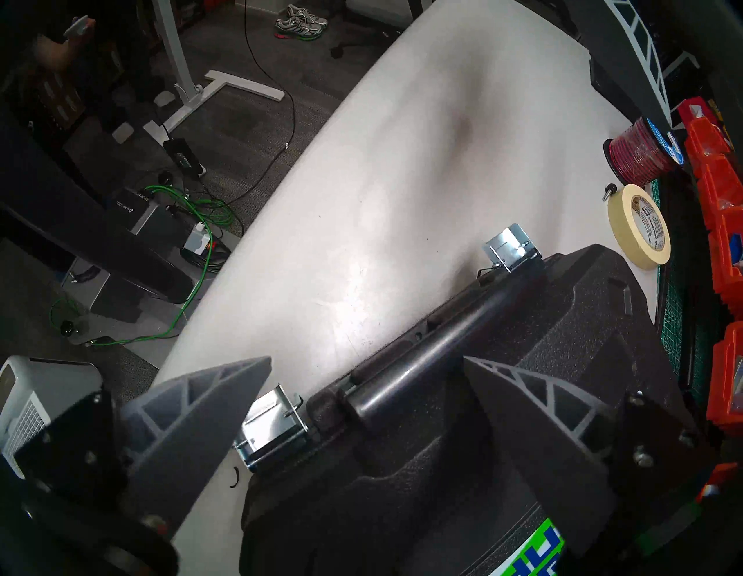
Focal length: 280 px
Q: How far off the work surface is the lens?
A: 22.0 centimeters
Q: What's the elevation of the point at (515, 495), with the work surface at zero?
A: 11.1 centimeters
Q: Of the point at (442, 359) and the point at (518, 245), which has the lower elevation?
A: The point at (518, 245)
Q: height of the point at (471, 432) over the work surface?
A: 11.1 centimeters
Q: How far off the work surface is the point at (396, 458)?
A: 10.9 centimeters
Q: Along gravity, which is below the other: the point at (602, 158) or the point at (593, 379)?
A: The point at (602, 158)
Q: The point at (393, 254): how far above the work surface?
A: 0.0 centimeters
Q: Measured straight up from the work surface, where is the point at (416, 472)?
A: 11.1 centimeters
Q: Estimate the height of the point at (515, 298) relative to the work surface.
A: 10.1 centimeters
